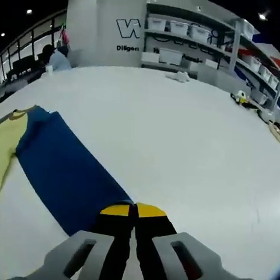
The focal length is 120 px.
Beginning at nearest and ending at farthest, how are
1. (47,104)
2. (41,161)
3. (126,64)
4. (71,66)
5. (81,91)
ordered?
(41,161) < (47,104) < (81,91) < (71,66) < (126,64)

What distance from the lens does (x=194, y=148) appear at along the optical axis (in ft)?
0.73

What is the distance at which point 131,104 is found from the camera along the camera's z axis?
1.060 ft

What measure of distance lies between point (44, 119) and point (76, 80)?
37.7cm

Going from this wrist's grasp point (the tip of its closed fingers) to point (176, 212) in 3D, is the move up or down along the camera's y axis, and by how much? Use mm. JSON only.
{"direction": "down", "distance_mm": 28}

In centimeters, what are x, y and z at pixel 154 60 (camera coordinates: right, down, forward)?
(25.1, -122.4, 162.4)

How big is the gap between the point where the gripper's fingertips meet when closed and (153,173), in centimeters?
5.3

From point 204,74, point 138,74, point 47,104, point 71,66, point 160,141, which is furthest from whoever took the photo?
point 71,66

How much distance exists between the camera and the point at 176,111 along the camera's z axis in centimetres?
32.4

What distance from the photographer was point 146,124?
0.26 meters

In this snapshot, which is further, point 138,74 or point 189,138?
point 138,74

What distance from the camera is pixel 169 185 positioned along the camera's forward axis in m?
0.16

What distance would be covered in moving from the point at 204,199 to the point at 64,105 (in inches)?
15.65

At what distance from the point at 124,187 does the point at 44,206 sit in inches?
4.57

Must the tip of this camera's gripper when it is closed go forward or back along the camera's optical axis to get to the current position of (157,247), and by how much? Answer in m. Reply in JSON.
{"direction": "back", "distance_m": 0.079}

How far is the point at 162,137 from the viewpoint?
235 millimetres

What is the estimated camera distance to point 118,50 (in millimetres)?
1995

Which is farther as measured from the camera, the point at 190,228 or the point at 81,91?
the point at 81,91

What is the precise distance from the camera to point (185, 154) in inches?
8.15

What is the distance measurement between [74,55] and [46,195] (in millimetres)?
2437

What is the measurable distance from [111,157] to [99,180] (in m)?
0.05

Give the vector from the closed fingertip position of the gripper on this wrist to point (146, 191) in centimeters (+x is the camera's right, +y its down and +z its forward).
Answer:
(0.7, 0.4, 2.6)

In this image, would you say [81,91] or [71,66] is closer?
[81,91]

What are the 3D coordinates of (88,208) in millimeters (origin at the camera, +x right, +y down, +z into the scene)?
(-55, 74, 112)

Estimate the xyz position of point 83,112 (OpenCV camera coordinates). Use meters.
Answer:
(-0.136, -0.070, 0.276)

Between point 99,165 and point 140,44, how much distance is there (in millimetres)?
2570

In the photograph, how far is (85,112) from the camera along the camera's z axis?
275 mm
